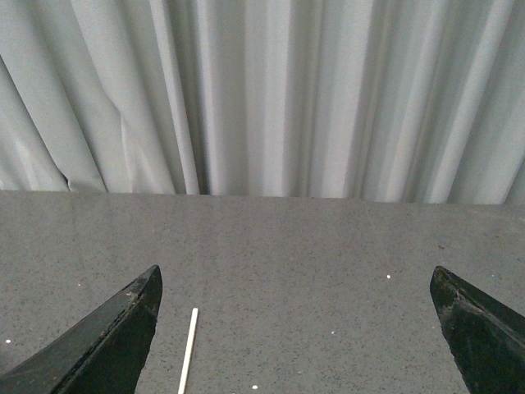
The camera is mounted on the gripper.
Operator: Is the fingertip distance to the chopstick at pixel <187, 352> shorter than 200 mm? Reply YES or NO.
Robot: NO.
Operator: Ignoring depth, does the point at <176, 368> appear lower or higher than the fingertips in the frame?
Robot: Lower.
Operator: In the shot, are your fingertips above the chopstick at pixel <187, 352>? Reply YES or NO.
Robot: YES.
